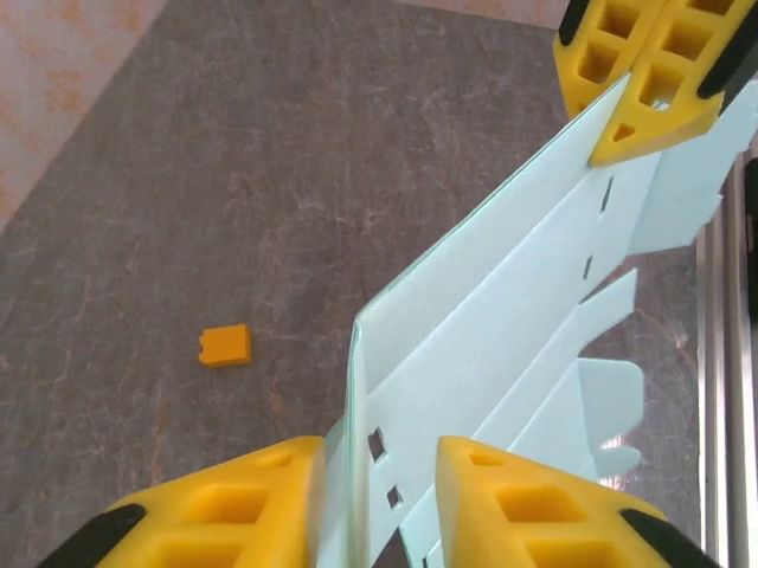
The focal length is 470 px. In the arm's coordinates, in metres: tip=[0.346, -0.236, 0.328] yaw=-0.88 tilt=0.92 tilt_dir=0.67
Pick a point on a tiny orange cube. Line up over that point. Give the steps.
Tiny orange cube: pixel (226, 346)
Spot straight below the gripper: (379, 477)
Offset right in the picture: about -0.134 m
Offset up in the picture: about 0.128 m
Picture right, in the arm's axes = (cos(yaw), sin(yaw)) = (cos(-0.88), sin(-0.88)) = (0.637, -0.771)
Picture up, in the arm's axes = (-sin(yaw), cos(yaw)) = (0.771, 0.637)
Move = offset right * picture right + offset up * picture up = -0.134 * (0.637, -0.771) + 0.128 * (0.771, 0.637) = (0.013, 0.185) m
Goal = tip + move = (0.346, -0.236) + (0.013, 0.185) = (0.359, -0.051) m
Length of the move = sqrt(0.013^2 + 0.185^2) = 0.185 m
Lined up before moving (within 0.02 m)? 0.185 >= 0.02, so no
